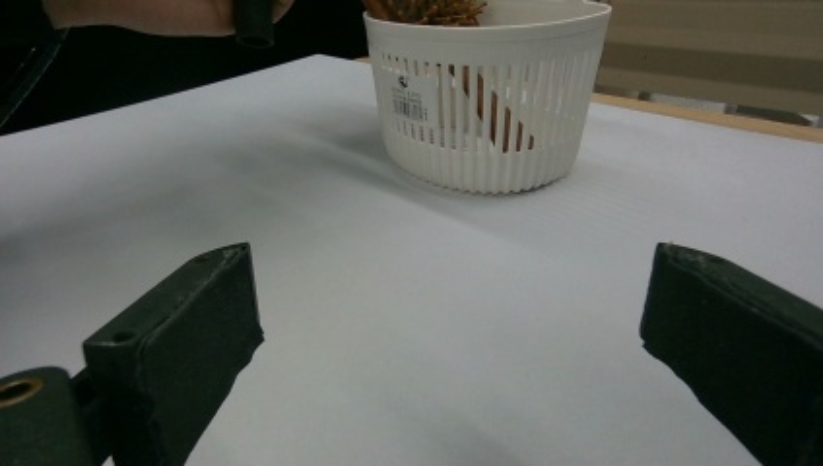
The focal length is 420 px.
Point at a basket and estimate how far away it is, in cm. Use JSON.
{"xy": [484, 88], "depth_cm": 23.2}
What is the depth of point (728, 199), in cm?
25.5
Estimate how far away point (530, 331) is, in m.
0.181
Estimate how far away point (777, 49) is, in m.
1.063
